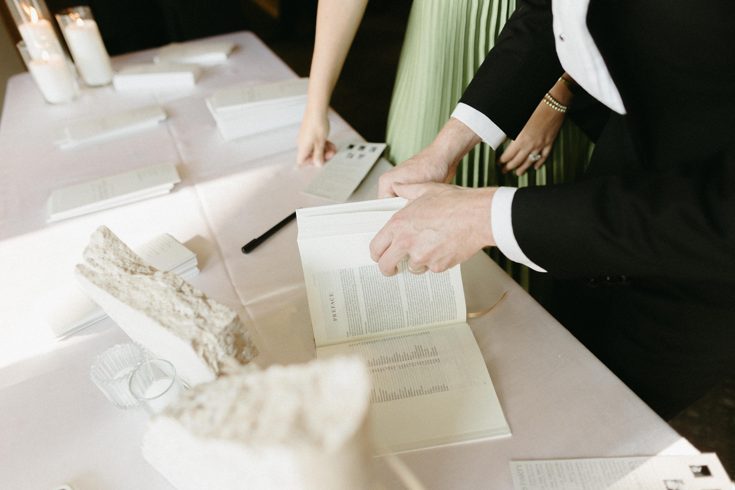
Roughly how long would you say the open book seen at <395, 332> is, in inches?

12.4 inches

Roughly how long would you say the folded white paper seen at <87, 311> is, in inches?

7.9 inches

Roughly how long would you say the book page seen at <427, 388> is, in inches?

8.4 inches

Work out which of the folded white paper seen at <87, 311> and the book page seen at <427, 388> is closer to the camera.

the book page

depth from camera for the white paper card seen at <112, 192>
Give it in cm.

88.0 centimeters

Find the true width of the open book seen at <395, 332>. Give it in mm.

180 millimeters

